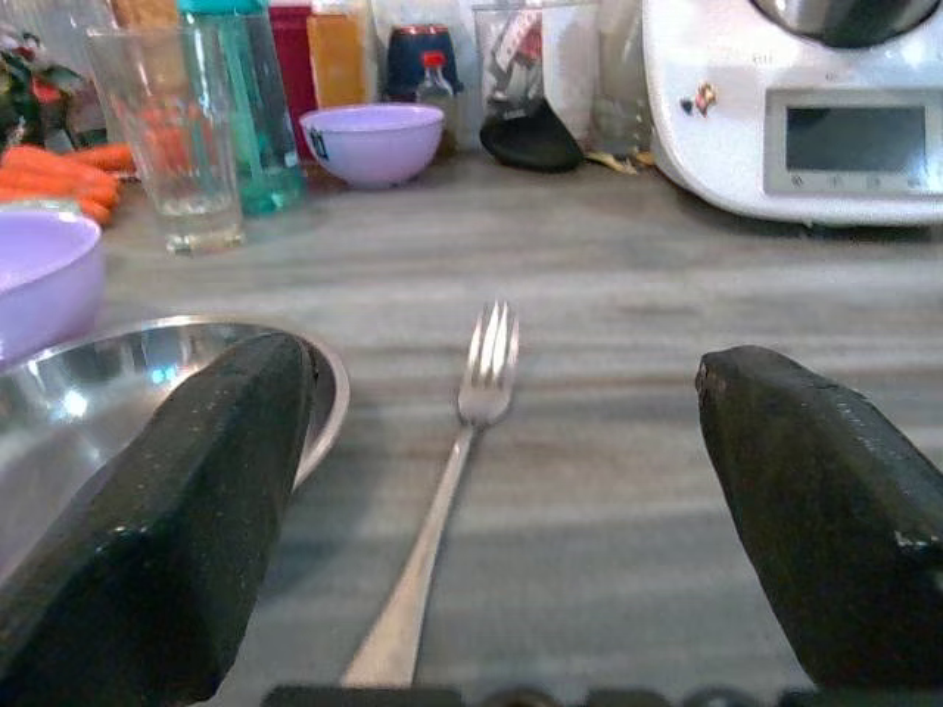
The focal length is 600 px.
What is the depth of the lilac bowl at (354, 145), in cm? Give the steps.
True span ≈ 12.0 cm
Edge pixels: (308, 145), (436, 145)
Span in the image = 436 - 308 = 128 px
Depth = focal length × true span / span in the image = 600 × 12.0 / 128 = 56.2 cm
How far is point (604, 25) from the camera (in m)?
0.637
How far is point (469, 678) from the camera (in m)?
0.159
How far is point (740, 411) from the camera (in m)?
0.088
